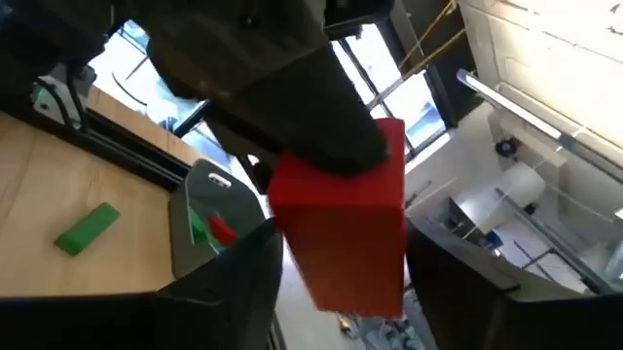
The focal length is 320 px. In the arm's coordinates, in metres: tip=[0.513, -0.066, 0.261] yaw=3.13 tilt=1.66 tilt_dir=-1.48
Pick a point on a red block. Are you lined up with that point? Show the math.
Red block: pixel (351, 219)
Going straight down, the gripper lands at: (307, 262)
Offset right in the image ~ -0.010 m, after correcting for the viewing angle (in raw pixels, the point is right of the landing spot)
Offset up in the image ~ -0.024 m, after correcting for the viewing angle (in raw pixels, the point is above the landing spot)
Image right, in the arm's axes = (cos(yaw), sin(yaw)) = (cos(3.13), sin(3.13)) = (-1.000, 0.012)
Image up, in the arm's axes = (-sin(yaw), cos(yaw)) = (-0.012, -1.000)
Move = offset right * image right + offset up * image up = -0.010 * (-1.000, 0.012) + (-0.024) * (-0.012, -1.000) = (0.010, 0.024) m
Target = tip + move = (0.513, -0.066) + (0.010, 0.024) = (0.523, -0.042) m
Length of the move = sqrt(0.010**2 + 0.024**2) = 0.026 m
Lined up (within 0.02 m)? 0.026 >= 0.02, so no
